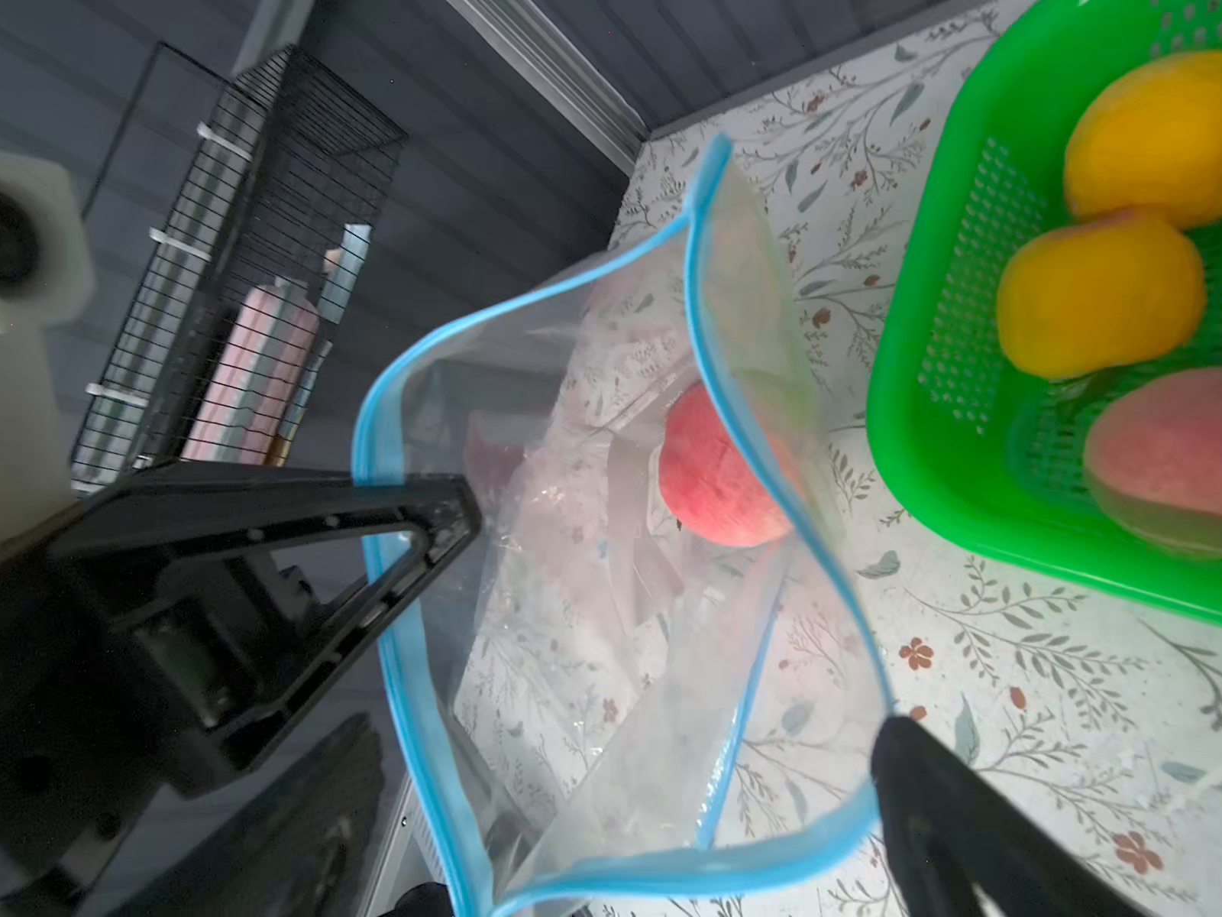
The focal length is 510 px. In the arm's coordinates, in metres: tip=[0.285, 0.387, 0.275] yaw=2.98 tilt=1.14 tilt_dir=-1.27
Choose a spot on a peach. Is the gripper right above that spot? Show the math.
Peach: pixel (1215, 456)
Where the gripper would land: (994, 744)
Gap right in the image ≈ 0.110 m
Gap up in the image ≈ 0.086 m
Image right, in the arm's axes = (cos(yaw), sin(yaw)) = (cos(2.98), sin(2.98)) = (-0.987, 0.161)
Image up, in the arm's axes = (-sin(yaw), cos(yaw)) = (-0.161, -0.987)
Move = gap right · image right + gap up · image up = 0.110 · (-0.987, 0.161) + 0.086 · (-0.161, -0.987) = (-0.122, -0.067) m
New position = tip + move = (0.285, 0.387) + (-0.122, -0.067) = (0.163, 0.320) m
Length of the move = √((-0.122)² + (-0.067)²) = 0.139 m
Lined up (within 0.02 m)? 0.139 ≥ 0.02, so no
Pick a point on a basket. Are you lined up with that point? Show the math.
Basket: pixel (975, 441)
Where the gripper would land: (994, 744)
Gap right in the image ≈ 0.036 m, ignoring height (the point only appears left of the landing spot because of the viewpoint)
Gap up in the image ≈ 0.136 m
Image right, in the arm's axes = (cos(yaw), sin(yaw)) = (cos(2.98), sin(2.98)) = (-0.987, 0.161)
Image up, in the arm's axes = (-sin(yaw), cos(yaw)) = (-0.161, -0.987)
Move = gap right · image right + gap up · image up = 0.036 · (-0.987, 0.161) + 0.136 · (-0.161, -0.987) = (-0.057, -0.128) m
New position = tip + move = (0.285, 0.387) + (-0.057, -0.128) = (0.228, 0.259) m
Length of the move = √((-0.057)² + (-0.128)²) = 0.140 m
Lined up (within 0.02 m)? 0.140 ≥ 0.02, so no
